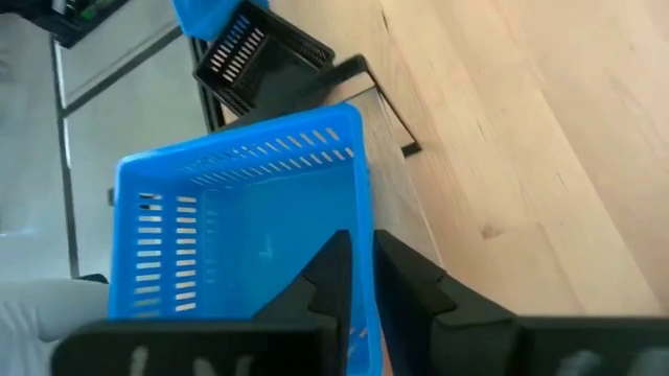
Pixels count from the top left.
<question>Does the point at [33, 116] fall at a range of less than 50 inches from the camera?</question>
<answer>Nope</answer>
<question>Judging by depth only, is the point at [501, 228] nearer to the viewer than the point at [52, 248]?</question>
<answer>Yep</answer>
<question>depth of the point at [150, 67]</question>
<answer>Roughly 67.9 inches from the viewpoint.</answer>
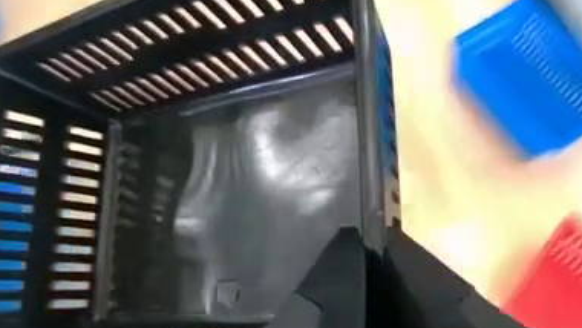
<question>Does the point at [274, 196] fall at a range of less than 3.6 inches from the camera?</question>
<answer>Nope</answer>
<question>Judging by depth only, is the point at [271, 268] nearer to the viewer than the point at [533, 104]?</question>
<answer>Yep</answer>
<question>depth of the point at [474, 318]</question>
<answer>Roughly 2.6 inches from the viewpoint.</answer>
